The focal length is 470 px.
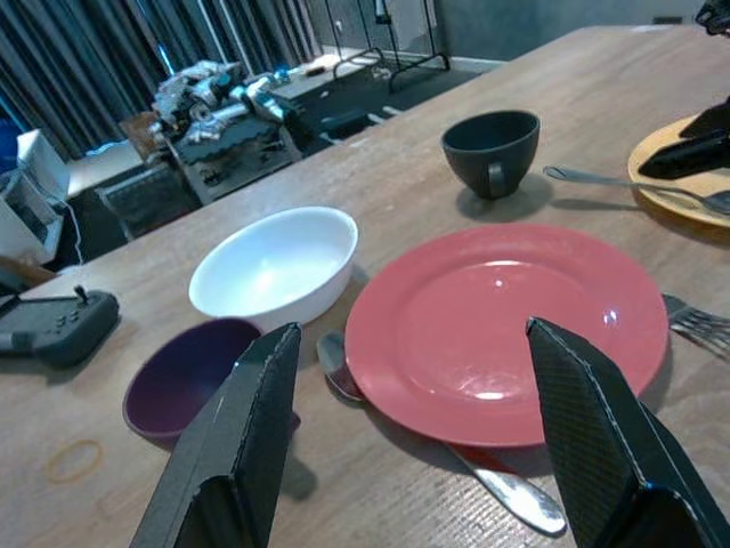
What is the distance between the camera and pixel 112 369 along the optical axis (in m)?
0.440

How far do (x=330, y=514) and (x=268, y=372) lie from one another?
216 mm

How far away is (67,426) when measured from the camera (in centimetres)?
39.3

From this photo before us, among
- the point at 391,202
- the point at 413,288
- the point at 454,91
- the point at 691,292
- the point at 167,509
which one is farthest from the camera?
the point at 454,91

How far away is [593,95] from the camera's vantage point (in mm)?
624

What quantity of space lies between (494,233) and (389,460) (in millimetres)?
216

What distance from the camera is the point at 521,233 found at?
1.300 ft

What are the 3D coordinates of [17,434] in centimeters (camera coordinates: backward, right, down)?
(-40.3, -30.5, 14.5)

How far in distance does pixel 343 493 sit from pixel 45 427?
0.294 m

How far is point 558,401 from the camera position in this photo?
9.2 cm

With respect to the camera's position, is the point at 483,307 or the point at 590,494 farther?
the point at 483,307

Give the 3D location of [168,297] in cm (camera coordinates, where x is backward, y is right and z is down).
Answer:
(-51.8, -22.4, 3.3)

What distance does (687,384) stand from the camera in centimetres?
26.4

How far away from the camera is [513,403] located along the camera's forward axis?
0.280 meters

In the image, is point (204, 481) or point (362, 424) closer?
point (204, 481)

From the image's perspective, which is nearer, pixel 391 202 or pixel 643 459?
pixel 643 459

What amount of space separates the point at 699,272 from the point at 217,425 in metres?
0.362

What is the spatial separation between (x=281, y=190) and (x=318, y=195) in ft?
0.258

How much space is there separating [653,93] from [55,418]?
0.738 meters

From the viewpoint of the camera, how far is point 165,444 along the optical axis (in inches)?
10.60

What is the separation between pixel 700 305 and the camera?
0.998 feet

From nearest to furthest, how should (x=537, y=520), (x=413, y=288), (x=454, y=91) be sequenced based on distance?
1. (x=537, y=520)
2. (x=413, y=288)
3. (x=454, y=91)

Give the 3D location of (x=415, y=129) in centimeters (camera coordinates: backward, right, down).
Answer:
(-71.2, 7.1, -21.1)
